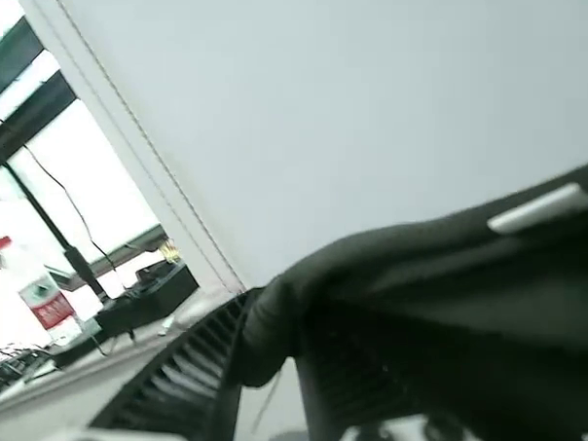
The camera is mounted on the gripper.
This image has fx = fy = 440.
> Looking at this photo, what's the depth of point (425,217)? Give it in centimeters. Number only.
53
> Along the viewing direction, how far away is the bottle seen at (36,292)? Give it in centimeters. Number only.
82
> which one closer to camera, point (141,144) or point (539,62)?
point (539,62)
